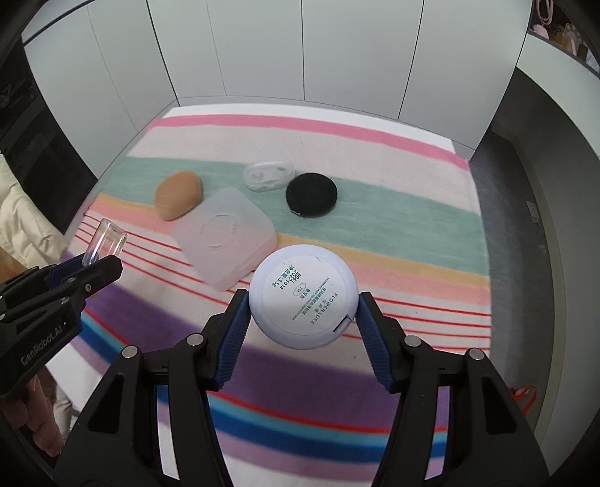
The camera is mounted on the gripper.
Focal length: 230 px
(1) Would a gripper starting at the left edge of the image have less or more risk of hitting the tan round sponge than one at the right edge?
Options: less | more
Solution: more
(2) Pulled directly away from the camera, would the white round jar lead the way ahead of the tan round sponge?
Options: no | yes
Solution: no
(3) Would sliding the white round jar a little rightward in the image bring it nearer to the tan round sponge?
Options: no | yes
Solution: no
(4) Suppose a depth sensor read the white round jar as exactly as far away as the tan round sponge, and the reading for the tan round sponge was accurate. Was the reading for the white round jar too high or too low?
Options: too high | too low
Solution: too high
